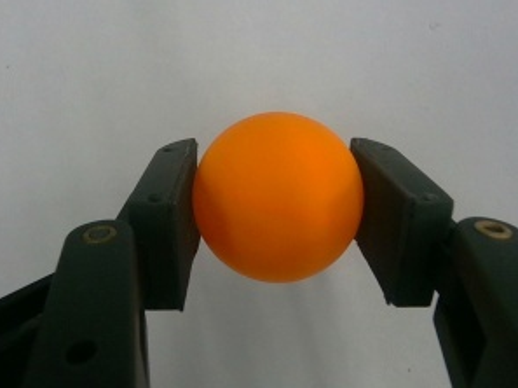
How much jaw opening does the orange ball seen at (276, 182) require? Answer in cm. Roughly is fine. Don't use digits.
Four centimetres
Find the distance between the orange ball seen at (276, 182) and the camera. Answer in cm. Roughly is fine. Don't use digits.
Nine centimetres
